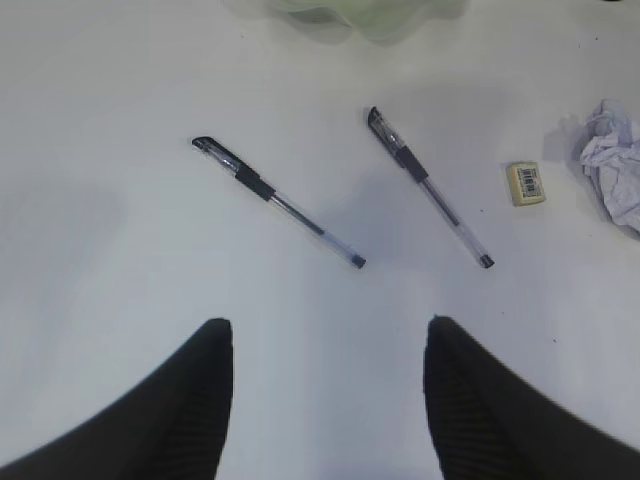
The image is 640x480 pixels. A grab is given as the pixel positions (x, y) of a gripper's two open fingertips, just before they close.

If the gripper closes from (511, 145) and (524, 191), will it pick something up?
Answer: No

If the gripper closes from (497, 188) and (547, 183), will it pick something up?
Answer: Yes

